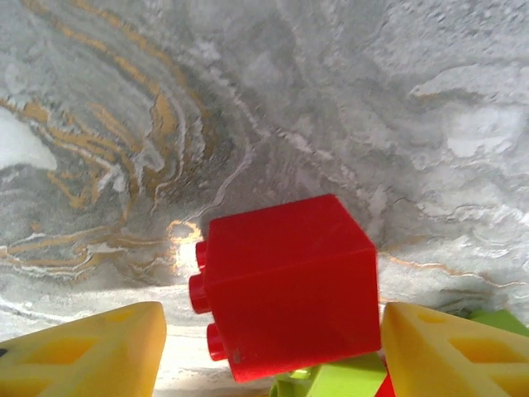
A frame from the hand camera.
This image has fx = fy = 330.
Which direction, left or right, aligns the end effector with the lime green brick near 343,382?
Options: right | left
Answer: right
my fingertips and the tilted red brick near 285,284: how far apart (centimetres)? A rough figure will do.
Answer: 3 cm
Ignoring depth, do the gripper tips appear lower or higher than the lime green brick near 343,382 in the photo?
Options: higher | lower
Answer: higher
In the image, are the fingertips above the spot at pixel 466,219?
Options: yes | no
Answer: no
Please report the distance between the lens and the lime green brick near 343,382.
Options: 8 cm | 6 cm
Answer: 8 cm
